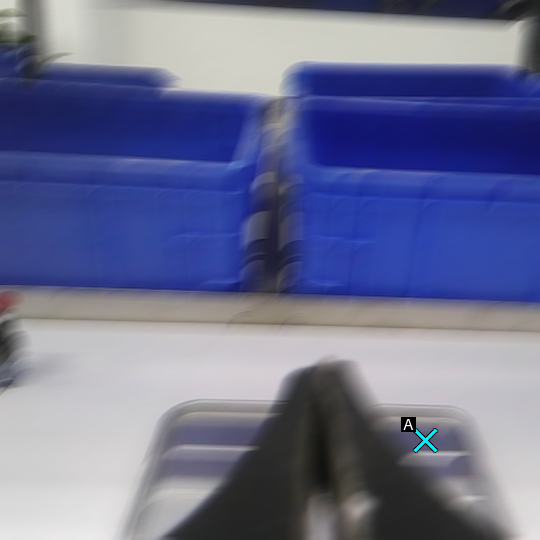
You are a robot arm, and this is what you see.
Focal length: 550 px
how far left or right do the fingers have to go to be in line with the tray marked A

8.7 cm to the right

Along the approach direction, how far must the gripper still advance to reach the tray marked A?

26.3 cm

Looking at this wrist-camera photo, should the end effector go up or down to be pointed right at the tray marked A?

Down

